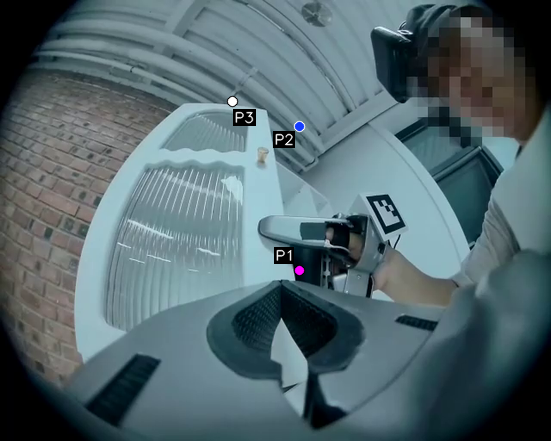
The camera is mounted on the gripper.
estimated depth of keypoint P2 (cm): 96.3
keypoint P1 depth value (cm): 17.6
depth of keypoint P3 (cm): 72.0
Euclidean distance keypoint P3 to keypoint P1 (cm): 112.5
